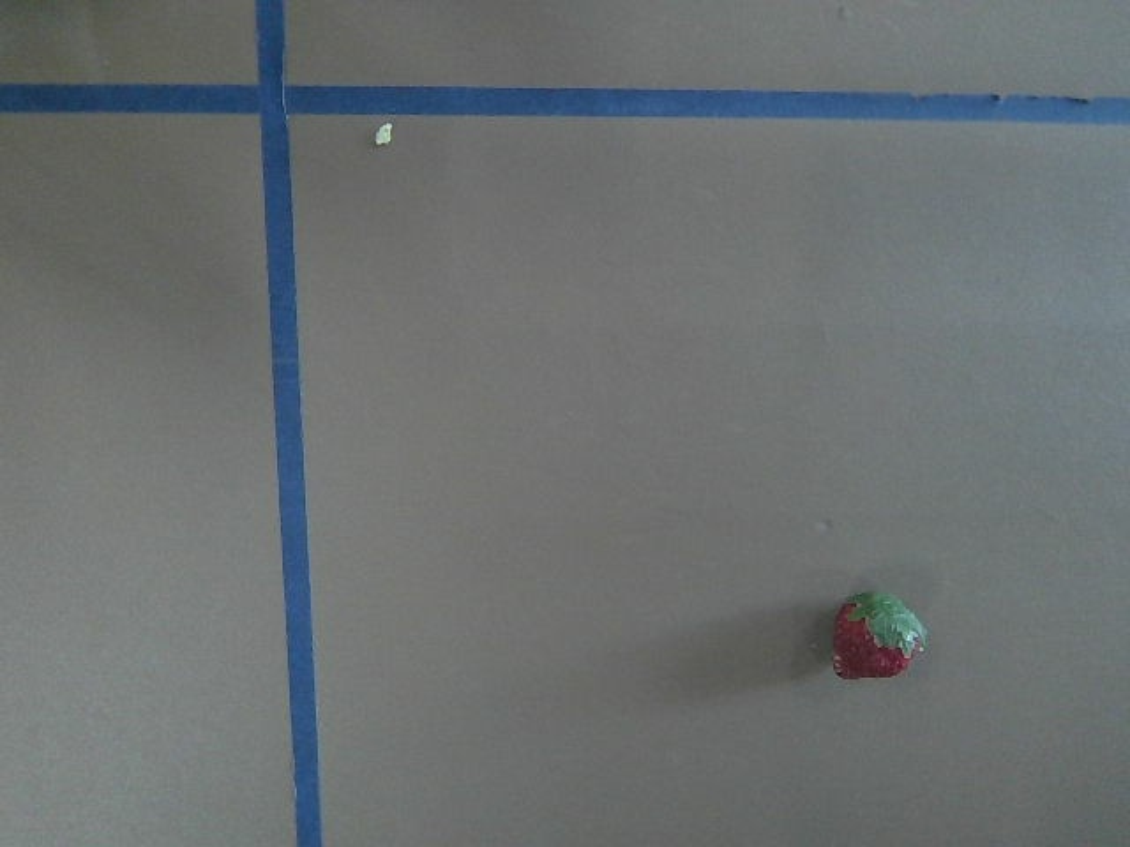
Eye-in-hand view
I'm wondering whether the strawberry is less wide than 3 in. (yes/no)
yes
